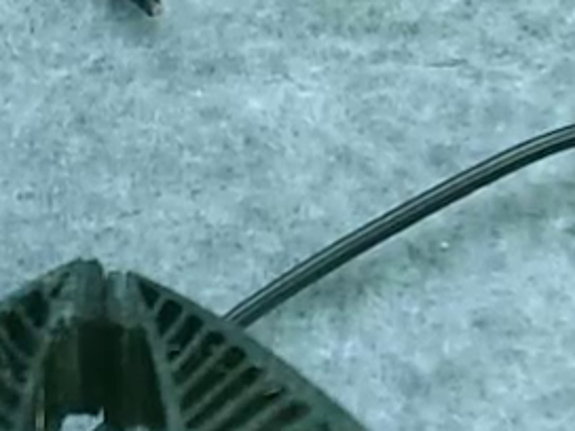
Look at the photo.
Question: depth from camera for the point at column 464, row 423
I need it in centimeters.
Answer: 15.2

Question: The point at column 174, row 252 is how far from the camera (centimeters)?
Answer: 15.8

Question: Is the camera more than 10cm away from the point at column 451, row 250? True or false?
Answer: true

